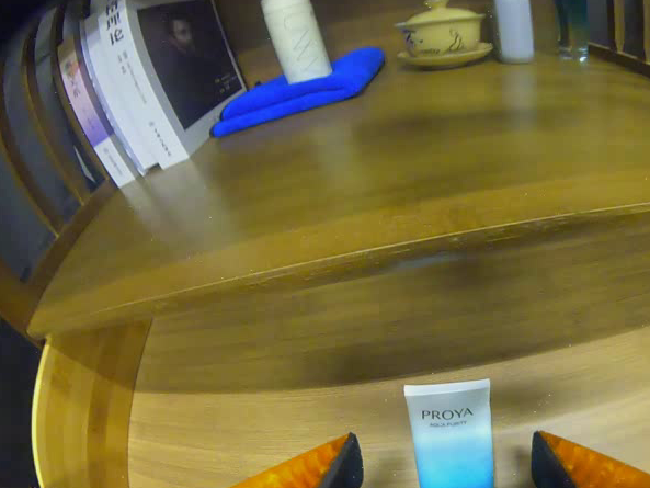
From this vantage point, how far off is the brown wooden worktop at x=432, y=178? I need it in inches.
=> about 5.6 in
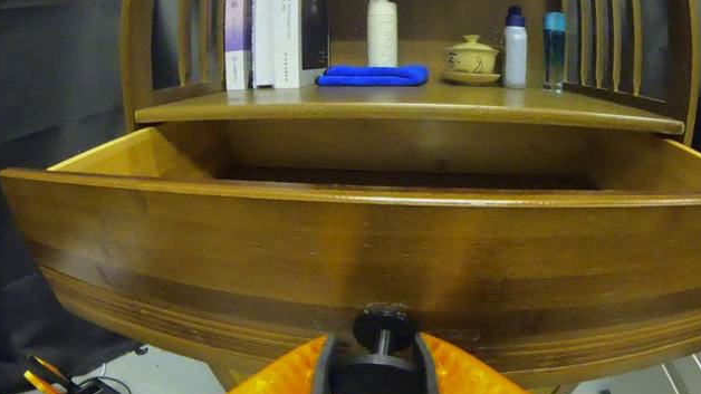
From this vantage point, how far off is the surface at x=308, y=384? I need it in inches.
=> about 4.1 in
